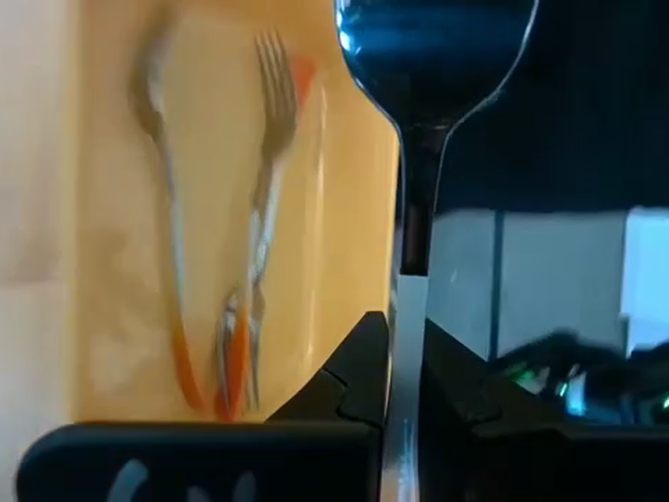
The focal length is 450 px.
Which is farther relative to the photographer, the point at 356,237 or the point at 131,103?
the point at 356,237

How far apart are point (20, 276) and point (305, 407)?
0.157 meters

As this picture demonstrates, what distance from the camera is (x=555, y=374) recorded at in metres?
0.404

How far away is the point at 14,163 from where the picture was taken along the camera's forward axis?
167mm

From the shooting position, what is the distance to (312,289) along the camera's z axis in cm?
24.5

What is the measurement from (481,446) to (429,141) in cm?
4.7

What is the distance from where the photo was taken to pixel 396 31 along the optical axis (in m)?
0.073

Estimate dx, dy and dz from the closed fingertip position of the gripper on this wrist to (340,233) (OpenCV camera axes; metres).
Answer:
(-0.012, -0.029, 0.126)

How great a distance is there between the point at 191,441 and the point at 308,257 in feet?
0.691

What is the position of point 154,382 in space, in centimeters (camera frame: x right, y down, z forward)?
(-8.0, 5.8, 20.2)

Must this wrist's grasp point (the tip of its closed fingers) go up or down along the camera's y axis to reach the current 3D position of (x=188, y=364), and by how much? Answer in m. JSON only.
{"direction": "down", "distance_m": 0.033}

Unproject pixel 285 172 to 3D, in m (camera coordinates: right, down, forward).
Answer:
(-0.025, -0.040, 0.232)

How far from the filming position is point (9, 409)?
6.74 inches

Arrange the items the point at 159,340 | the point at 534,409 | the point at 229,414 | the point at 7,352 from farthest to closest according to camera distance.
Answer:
the point at 229,414 > the point at 159,340 > the point at 7,352 > the point at 534,409

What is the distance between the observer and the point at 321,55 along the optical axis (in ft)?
0.787

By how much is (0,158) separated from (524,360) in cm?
41.4

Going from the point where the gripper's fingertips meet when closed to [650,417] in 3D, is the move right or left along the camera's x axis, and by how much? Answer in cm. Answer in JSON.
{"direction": "right", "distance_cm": 22.7}

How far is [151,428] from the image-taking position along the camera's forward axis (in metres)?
0.036

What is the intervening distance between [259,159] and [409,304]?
0.544ft

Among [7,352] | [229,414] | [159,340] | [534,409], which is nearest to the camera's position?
[534,409]

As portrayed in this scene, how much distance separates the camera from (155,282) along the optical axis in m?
0.200

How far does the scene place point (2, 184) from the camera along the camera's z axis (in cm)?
16.5

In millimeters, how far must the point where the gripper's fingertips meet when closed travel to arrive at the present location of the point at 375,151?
125

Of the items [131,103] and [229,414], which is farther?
[229,414]

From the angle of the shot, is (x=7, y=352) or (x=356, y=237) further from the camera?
(x=356, y=237)

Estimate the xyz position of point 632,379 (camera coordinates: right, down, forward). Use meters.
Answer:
(0.242, 0.105, 0.353)

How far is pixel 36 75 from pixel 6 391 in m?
0.116
